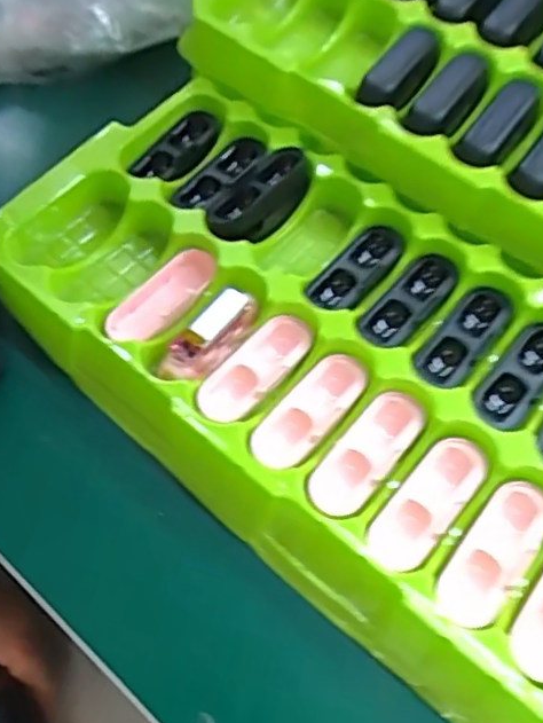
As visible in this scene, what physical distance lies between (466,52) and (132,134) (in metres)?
0.183

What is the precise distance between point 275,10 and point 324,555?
1.027 feet

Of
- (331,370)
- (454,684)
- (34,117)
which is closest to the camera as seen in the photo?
(454,684)

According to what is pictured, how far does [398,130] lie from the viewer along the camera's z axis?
12.90 inches

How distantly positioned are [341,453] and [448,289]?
0.337 feet

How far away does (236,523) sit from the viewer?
0.934 feet

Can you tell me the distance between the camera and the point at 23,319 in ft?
1.073

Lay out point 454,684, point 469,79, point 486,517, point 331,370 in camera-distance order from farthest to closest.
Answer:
point 469,79 → point 331,370 → point 486,517 → point 454,684

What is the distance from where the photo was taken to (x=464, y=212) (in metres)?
0.332

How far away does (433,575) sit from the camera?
26.1cm

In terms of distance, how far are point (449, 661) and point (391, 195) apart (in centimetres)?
21.6

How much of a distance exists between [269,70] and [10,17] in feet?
0.549

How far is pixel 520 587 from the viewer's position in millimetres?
260

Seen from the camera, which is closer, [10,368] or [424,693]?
[424,693]

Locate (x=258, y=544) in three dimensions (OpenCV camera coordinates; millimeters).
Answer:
(-6, 77, 282)

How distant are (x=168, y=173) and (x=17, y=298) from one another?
0.346 feet

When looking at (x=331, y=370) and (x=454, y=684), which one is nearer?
(x=454, y=684)

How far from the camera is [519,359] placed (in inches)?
12.55

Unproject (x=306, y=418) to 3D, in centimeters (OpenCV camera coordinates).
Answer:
(1.5, 2.5, 29.6)

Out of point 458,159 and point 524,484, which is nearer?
point 524,484

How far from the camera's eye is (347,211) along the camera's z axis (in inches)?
14.15

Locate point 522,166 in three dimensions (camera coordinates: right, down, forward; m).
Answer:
(0.121, -0.094, 0.328)

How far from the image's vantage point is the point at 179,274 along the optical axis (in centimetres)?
33.7
